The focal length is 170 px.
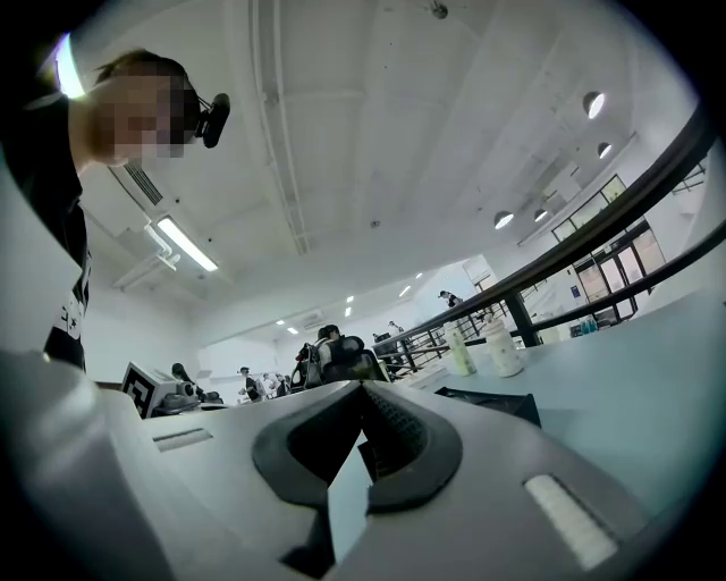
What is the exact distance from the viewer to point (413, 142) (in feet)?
7.41

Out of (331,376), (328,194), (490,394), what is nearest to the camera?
(490,394)

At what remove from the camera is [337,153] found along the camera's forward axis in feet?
6.89

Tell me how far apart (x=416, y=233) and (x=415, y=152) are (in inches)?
72.66

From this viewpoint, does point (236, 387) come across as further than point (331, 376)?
Yes

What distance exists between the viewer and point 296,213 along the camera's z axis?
266.6 centimetres

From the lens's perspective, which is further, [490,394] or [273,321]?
[273,321]

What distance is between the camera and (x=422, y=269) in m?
3.80

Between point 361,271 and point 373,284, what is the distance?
380mm

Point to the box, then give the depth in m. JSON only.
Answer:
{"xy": [490, 400], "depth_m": 0.244}

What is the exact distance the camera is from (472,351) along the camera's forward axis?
83.4 cm

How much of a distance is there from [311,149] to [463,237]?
405.5 centimetres

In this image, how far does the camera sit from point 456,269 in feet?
17.23

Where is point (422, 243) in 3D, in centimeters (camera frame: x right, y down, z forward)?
(142.6, -124.1, 392.3)

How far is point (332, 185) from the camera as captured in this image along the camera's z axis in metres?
2.58

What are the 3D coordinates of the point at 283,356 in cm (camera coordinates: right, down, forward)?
(-243.2, 187.9, 475.6)

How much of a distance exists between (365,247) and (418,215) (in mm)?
1647

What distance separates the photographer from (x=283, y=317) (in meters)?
3.29
